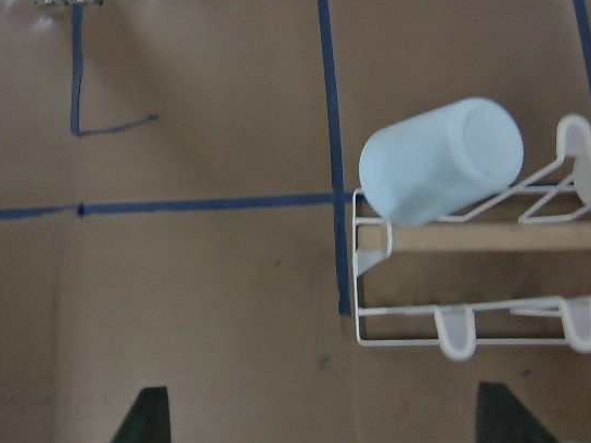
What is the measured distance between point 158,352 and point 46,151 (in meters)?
0.213

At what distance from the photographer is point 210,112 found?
46.0 cm

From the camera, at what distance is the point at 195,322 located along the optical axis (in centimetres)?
43.0

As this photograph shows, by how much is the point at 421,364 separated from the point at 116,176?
1.025 feet

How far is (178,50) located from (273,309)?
10.16 inches

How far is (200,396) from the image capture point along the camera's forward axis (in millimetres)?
420

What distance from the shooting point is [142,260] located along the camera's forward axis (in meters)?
0.440

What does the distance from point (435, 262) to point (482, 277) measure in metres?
0.040

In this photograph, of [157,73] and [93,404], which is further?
[157,73]

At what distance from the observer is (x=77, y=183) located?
45.3 cm

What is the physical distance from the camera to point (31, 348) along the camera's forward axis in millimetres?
431

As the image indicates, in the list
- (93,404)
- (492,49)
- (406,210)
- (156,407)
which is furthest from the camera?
(492,49)

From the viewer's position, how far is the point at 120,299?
0.435m

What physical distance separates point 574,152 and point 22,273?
43.9 centimetres

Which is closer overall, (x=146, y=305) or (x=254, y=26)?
(x=146, y=305)

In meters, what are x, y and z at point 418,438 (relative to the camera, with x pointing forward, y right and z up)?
(0.410, 0.099, -0.175)

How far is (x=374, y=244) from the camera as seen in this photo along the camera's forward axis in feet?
0.870

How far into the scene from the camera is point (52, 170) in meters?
0.456

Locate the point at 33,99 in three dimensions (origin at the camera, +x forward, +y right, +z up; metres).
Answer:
(0.468, -0.249, 0.116)

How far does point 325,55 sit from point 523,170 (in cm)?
20.4

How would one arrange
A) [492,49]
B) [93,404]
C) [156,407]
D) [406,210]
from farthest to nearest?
1. [492,49]
2. [93,404]
3. [406,210]
4. [156,407]

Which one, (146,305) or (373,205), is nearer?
(373,205)

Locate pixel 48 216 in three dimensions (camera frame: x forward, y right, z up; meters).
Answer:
(0.449, -0.224, 0.005)
